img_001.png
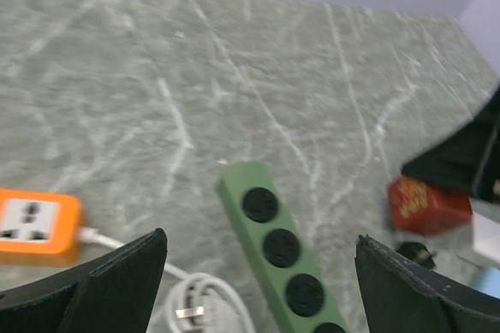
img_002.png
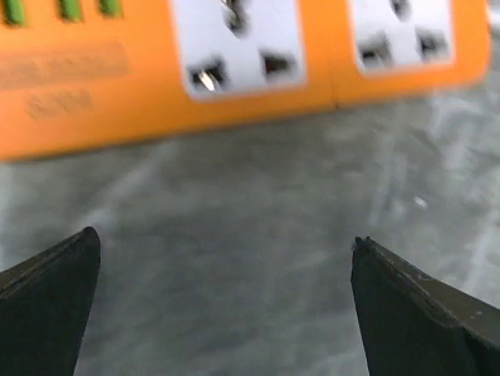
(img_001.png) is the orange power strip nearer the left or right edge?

Left

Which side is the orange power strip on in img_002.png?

Left

